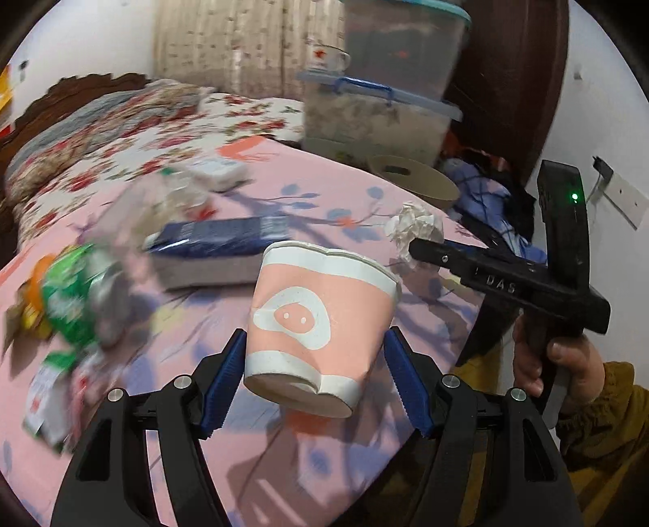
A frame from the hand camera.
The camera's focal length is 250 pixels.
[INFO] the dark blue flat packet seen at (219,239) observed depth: 0.181 m.
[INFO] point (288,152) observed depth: 0.485 m.
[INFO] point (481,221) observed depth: 0.739 m.
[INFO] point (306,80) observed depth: 0.531 m.
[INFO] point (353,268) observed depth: 0.132 m.
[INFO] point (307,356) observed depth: 0.104 m.
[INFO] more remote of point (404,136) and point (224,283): Point (404,136).
